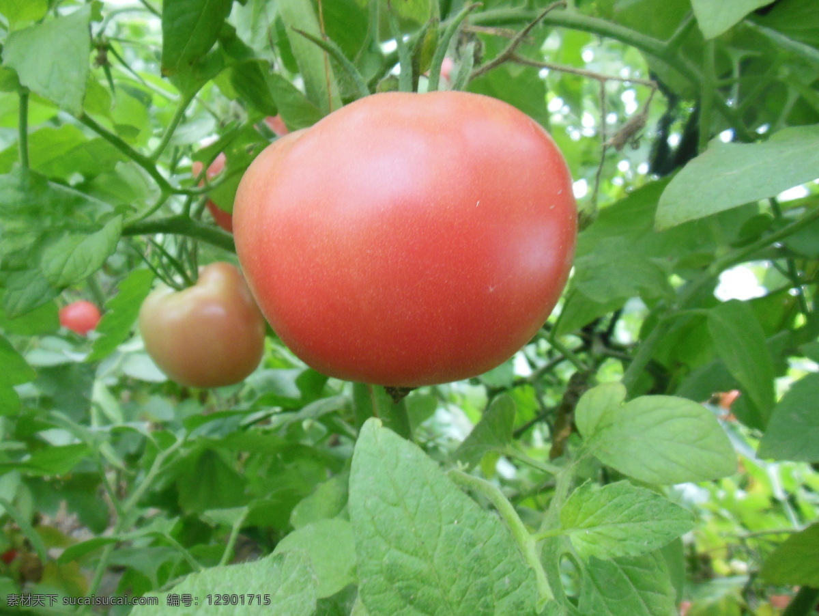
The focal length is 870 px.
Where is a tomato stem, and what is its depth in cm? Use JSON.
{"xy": [513, 526], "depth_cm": 18.7}
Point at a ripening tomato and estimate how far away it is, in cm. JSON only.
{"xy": [408, 237], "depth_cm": 20.6}
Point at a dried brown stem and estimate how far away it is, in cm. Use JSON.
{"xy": [581, 72], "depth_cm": 26.2}
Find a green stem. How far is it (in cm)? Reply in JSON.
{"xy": [624, 37], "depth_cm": 27.5}
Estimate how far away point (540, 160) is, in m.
0.220
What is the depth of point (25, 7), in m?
0.247
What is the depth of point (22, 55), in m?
0.227
